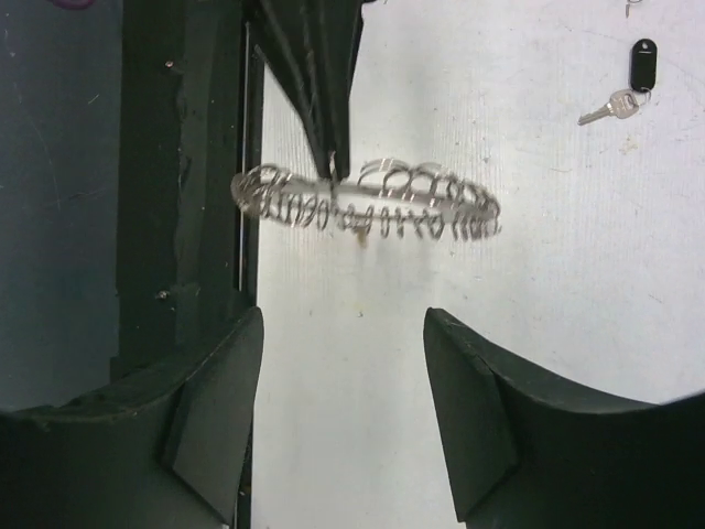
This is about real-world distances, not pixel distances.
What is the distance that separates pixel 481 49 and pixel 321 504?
1.553 feet

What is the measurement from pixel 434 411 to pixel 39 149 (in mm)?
508

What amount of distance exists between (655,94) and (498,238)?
19.2cm

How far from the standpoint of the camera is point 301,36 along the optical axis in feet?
0.46

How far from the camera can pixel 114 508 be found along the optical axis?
0.06 meters

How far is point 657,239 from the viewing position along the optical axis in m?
0.39

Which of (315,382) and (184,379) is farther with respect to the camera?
(315,382)

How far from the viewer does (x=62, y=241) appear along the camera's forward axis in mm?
472

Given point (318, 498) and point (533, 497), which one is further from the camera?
point (318, 498)

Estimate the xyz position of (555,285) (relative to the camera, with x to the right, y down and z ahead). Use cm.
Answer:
(19.2, 2.1, 40.3)

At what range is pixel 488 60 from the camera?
41.2 cm

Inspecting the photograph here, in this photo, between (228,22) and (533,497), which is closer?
(533,497)

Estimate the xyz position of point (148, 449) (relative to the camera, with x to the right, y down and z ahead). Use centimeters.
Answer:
(-3.1, 2.8, 6.5)

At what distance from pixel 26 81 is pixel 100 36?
3.94 inches

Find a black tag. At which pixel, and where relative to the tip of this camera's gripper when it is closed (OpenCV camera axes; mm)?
(641, 65), offset (268, -198, 241)

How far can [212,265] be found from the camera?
1.468 ft

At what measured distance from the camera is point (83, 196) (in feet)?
1.54

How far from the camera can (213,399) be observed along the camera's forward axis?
0.10 metres

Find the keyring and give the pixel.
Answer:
(375, 203)
